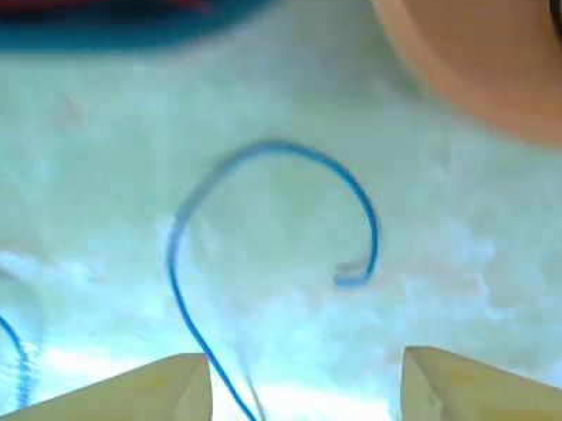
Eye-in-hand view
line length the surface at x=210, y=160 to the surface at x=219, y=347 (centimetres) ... 6.7
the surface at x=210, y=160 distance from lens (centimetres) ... 19.1
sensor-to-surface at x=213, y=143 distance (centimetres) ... 19.0
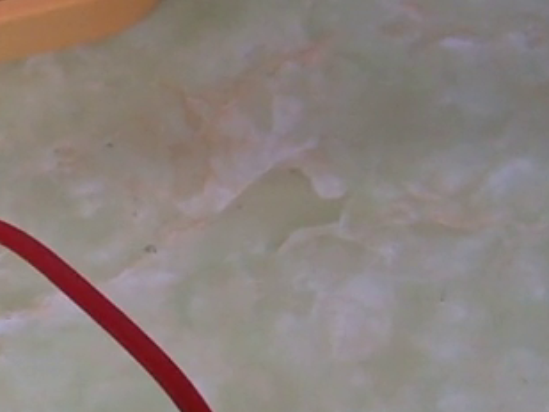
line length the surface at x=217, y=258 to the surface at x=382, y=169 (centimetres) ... 7.2
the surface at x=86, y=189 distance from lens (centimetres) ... 25.8
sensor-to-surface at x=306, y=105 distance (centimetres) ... 27.2
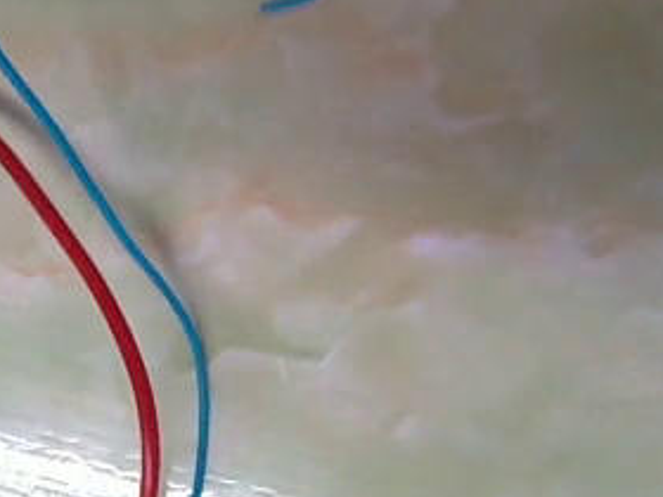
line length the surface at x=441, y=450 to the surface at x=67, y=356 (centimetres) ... 7.6
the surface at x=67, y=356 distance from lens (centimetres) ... 17.8
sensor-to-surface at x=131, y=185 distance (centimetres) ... 17.4
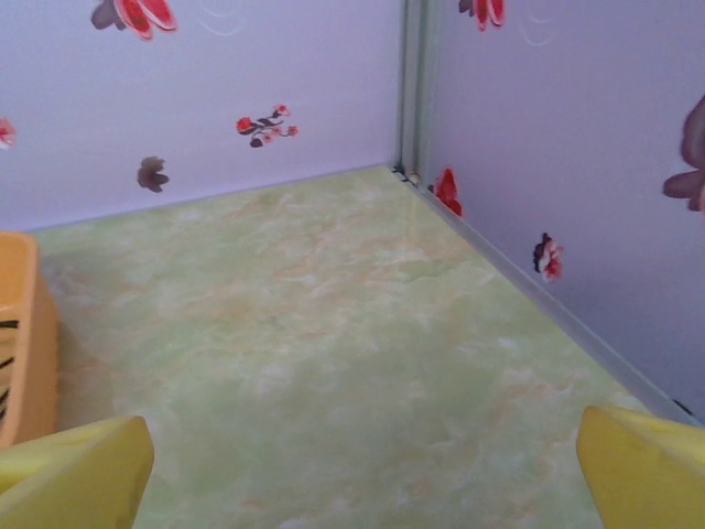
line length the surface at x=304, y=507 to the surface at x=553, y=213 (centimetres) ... 30.7
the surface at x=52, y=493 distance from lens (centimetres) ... 6.6
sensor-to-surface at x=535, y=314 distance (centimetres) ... 31.2
